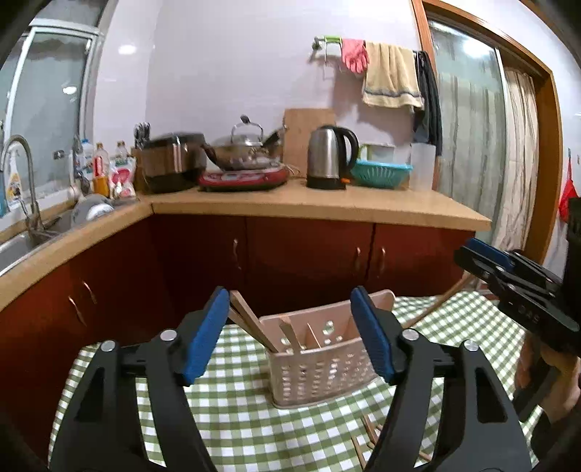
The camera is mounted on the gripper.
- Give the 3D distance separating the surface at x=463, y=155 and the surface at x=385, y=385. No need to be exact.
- 62 inches
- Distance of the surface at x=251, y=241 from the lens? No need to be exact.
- 26 inches
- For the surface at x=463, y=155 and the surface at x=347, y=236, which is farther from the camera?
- the surface at x=463, y=155
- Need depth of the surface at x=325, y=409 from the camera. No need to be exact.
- 10 inches
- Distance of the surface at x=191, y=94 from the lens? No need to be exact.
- 40 inches
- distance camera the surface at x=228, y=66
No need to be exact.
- 37 inches
